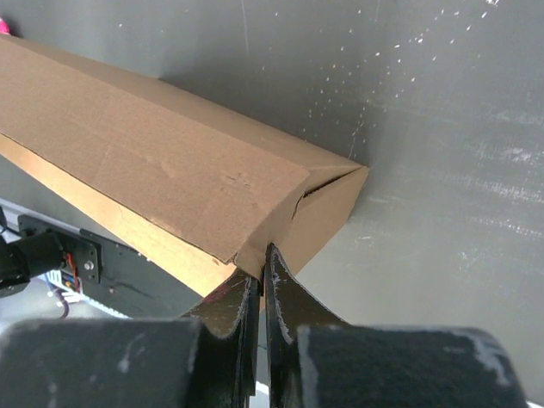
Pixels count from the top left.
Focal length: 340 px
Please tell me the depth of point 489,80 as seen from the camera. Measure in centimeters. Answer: 25.2 cm
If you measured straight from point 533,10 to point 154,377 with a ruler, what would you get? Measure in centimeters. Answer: 31.6 cm
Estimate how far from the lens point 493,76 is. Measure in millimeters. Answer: 250 mm
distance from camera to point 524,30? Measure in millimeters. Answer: 237 mm
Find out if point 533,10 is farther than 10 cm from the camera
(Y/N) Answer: Y
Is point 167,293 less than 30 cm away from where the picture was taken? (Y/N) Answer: N
